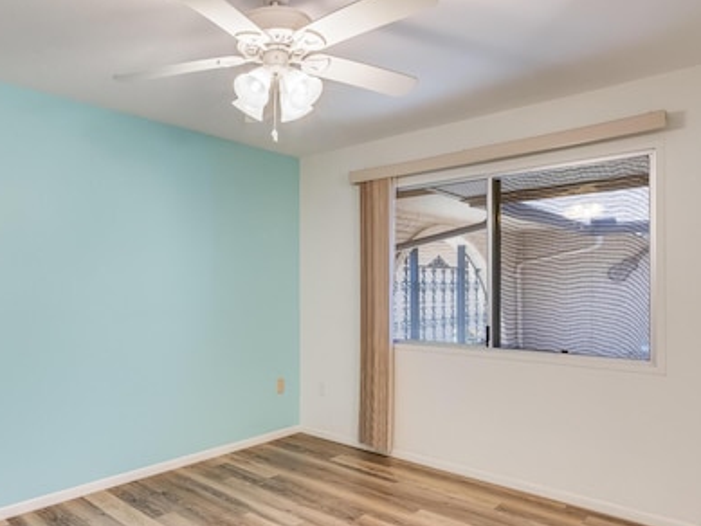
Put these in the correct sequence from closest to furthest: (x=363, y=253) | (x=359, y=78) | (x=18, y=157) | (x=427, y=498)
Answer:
(x=359, y=78) < (x=18, y=157) < (x=427, y=498) < (x=363, y=253)

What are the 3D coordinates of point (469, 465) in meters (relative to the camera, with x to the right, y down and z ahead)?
(0.74, 1.30, 3.46)

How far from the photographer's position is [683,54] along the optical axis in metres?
2.74

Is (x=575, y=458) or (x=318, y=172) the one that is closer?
(x=575, y=458)

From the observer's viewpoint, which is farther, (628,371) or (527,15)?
(628,371)

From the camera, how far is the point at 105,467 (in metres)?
2.89

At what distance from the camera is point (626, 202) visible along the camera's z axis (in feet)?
10.2

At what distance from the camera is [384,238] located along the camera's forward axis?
381 centimetres

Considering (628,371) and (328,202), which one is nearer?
(628,371)

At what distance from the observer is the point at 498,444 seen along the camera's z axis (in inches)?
133

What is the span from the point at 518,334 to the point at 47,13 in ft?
9.75

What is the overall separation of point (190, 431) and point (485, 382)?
1.95m

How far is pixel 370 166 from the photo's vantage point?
156 inches

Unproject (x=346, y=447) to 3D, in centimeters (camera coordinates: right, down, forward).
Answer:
(-4, 139, 394)

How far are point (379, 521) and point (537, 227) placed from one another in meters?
1.91

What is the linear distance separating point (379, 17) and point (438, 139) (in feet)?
6.94

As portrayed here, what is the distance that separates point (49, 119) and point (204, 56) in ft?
3.41

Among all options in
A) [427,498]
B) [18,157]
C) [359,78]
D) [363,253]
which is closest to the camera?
[359,78]

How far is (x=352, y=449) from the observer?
390cm

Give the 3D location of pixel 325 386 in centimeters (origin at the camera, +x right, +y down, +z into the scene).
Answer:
(-21, 99, 417)

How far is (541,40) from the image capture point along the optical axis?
8.12 ft

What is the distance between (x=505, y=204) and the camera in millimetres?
3471

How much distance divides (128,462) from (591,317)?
2829mm
